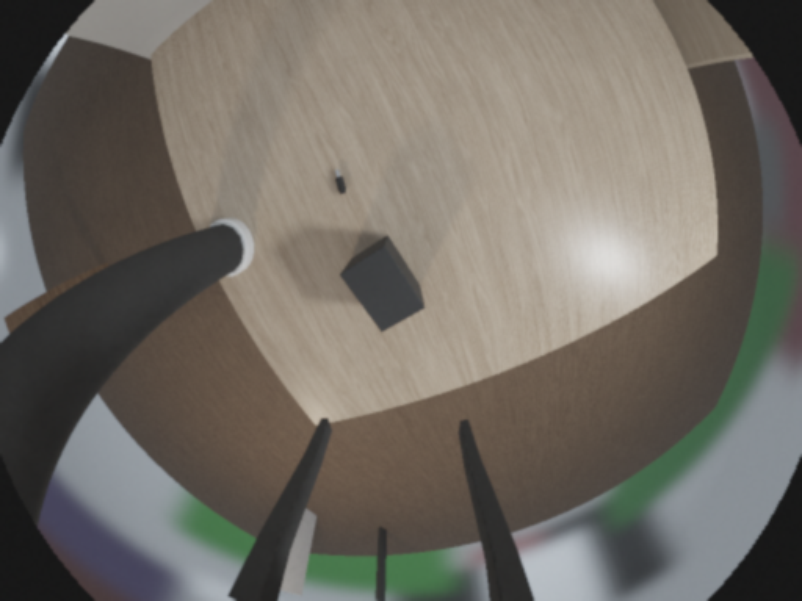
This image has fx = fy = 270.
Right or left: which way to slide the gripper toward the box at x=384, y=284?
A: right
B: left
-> B
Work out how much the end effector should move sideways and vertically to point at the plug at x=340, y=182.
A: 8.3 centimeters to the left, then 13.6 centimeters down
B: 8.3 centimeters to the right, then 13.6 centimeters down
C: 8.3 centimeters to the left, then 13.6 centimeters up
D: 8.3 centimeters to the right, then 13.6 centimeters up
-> C
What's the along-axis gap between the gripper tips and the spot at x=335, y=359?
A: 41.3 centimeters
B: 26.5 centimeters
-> B
